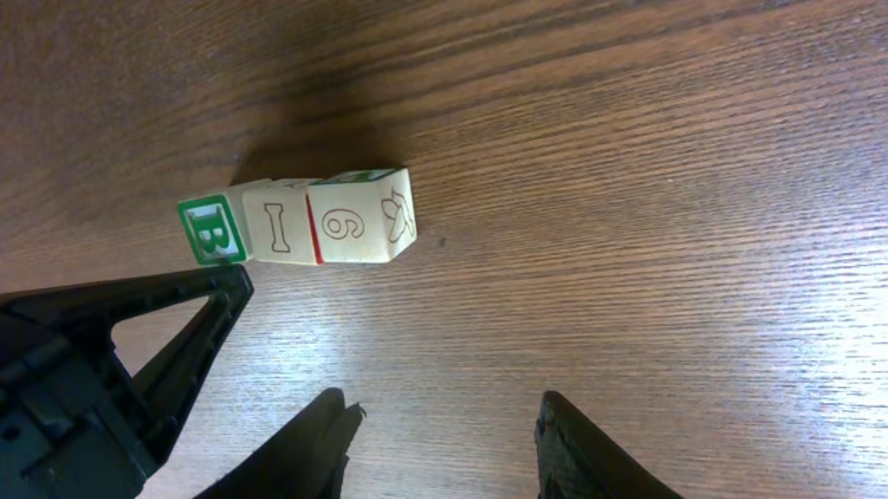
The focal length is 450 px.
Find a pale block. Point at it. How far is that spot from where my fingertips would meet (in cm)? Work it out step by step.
Where the fingertips would meet: pixel (439, 413), depth ~ 9.5 cm
Pale block: pixel (362, 200), depth ~ 15.9 cm
Forward = object depth - fingertip depth = 15.9 - 9.5 = 6.4 cm
Right of the fingertips ~ -2.7 cm
Down from the fingertips ~ -5.2 cm
Straight-line distance = sqrt(forward**2 + right**2 + down**2) = sqrt(6.4**2 + (-2.7)**2 + (-5.2)**2) = 8.7 cm
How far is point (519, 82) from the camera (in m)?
0.16
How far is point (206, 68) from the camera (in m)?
0.20
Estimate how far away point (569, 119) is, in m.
0.16
